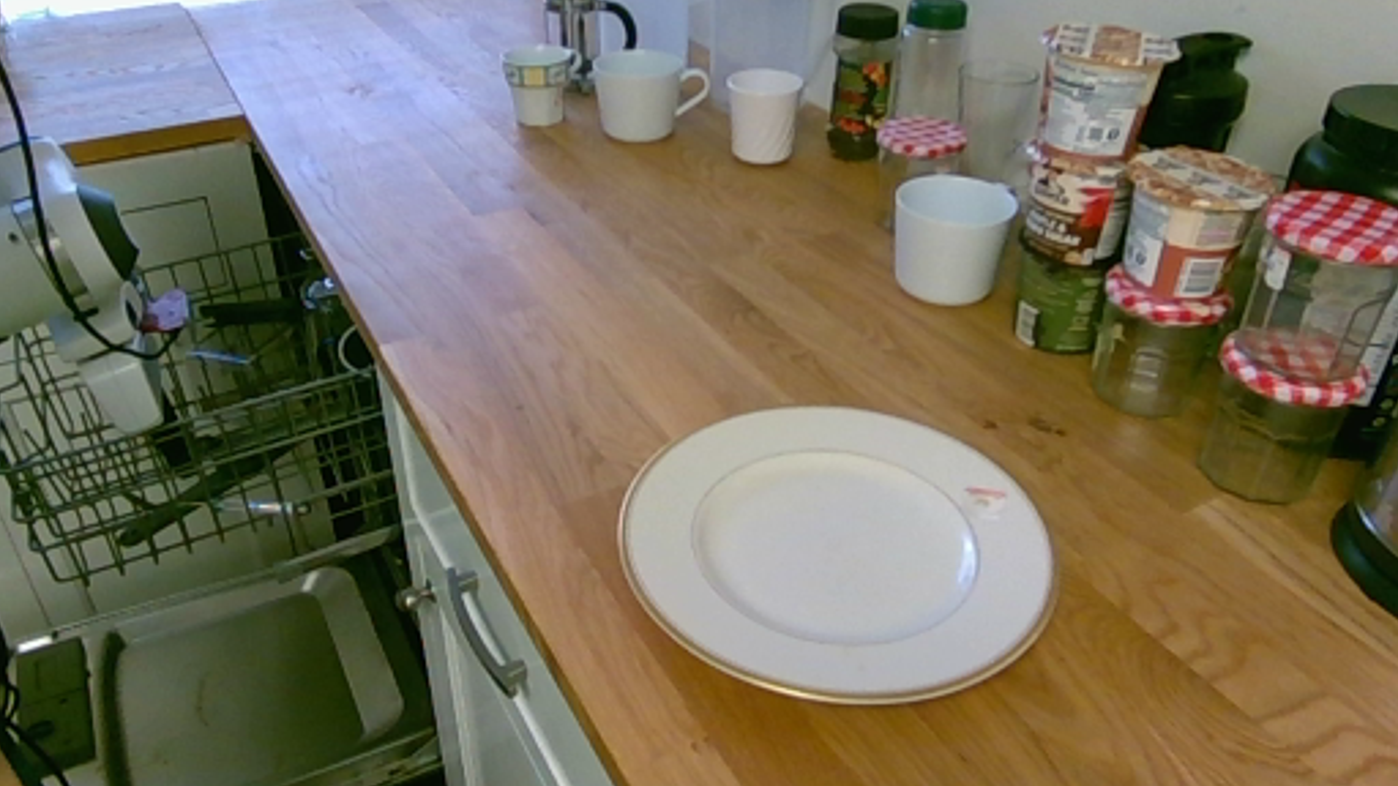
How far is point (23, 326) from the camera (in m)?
0.830
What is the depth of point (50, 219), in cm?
82.1
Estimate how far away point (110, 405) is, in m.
0.918
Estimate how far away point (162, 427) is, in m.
1.019
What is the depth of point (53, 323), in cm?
91.4
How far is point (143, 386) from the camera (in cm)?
92.4
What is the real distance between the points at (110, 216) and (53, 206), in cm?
4.1
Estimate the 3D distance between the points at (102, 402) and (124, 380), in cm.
2.6
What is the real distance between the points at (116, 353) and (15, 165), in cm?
17.3
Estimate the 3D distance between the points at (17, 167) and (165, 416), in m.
0.269
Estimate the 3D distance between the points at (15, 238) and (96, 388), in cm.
15.8
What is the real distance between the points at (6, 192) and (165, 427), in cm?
26.2
